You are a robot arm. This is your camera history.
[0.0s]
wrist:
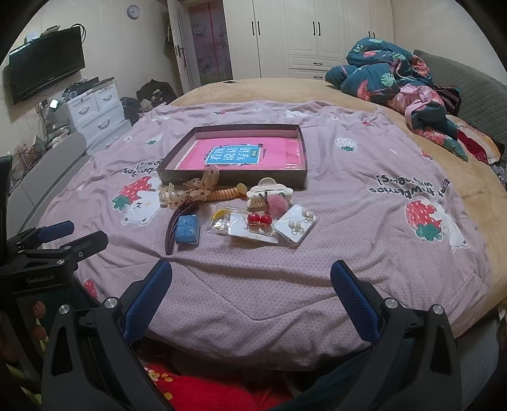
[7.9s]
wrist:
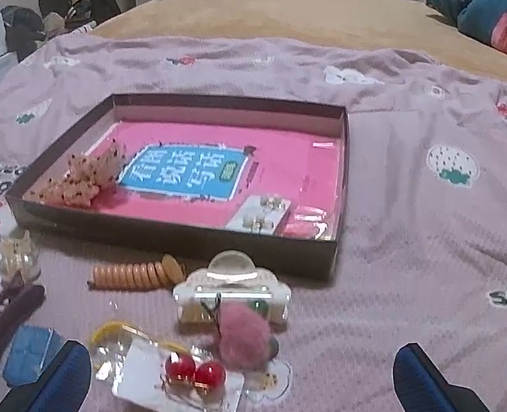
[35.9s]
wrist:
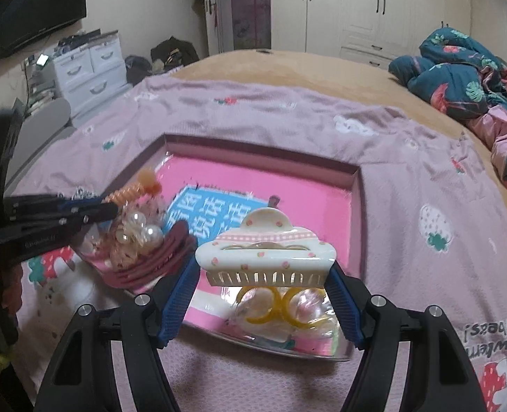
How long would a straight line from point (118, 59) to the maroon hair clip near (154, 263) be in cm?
160.0 cm
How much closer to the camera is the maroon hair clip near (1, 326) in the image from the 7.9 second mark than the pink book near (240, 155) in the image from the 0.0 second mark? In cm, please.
21.8 cm
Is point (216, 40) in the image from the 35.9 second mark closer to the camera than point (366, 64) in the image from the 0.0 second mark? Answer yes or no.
no
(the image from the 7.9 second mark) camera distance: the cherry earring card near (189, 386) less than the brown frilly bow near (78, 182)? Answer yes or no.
yes
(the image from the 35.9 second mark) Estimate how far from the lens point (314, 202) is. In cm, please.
25.8 cm
